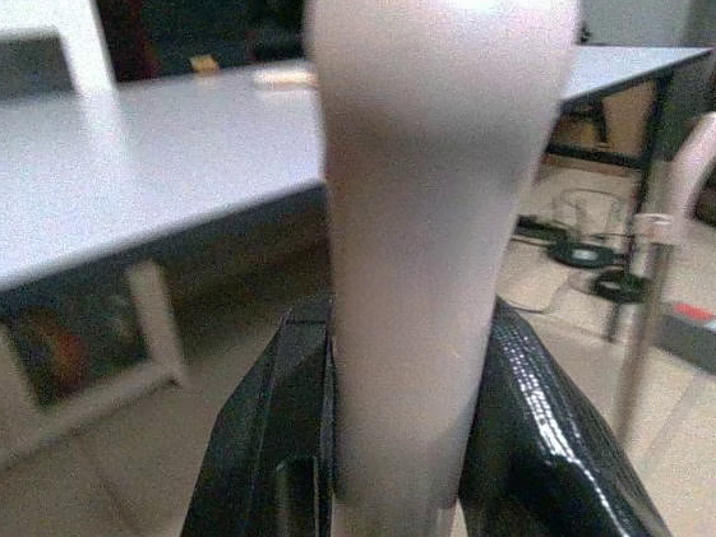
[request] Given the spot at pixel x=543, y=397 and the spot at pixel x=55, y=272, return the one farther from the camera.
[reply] spot at pixel x=55, y=272
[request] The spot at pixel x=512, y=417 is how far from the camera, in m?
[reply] 0.063
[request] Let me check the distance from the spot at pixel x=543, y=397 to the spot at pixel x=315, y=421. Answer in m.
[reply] 0.028
